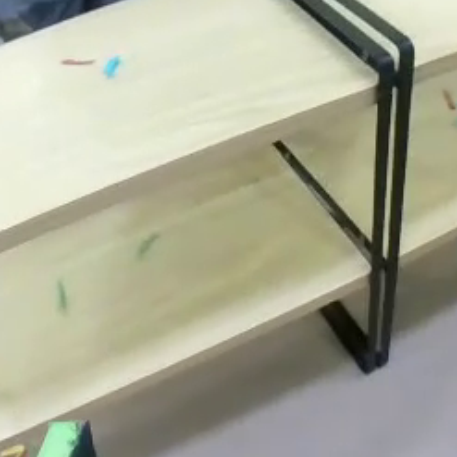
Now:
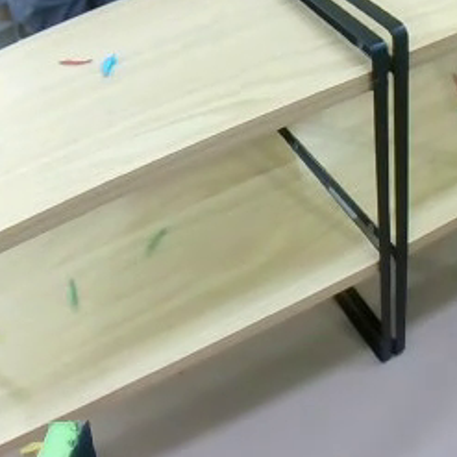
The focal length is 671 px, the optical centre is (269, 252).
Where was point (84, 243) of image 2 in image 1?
[73, 245]
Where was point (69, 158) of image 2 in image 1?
[73, 158]
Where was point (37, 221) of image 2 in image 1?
[41, 221]
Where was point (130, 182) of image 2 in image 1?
[136, 185]
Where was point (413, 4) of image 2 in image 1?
[417, 20]
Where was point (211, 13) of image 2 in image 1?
[216, 20]
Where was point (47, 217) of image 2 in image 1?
[50, 217]
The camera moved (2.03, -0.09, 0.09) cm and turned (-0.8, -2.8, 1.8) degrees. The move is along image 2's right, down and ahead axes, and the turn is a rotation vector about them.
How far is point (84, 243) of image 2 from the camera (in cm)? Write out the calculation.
Same point in image 1: (73, 245)
Lens distortion: too large to triangulate
Estimated depth ≈ 58.3 cm
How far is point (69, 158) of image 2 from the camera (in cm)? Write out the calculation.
Same point in image 1: (73, 158)
Lens distortion: too large to triangulate
Estimated depth ≈ 37.6 cm
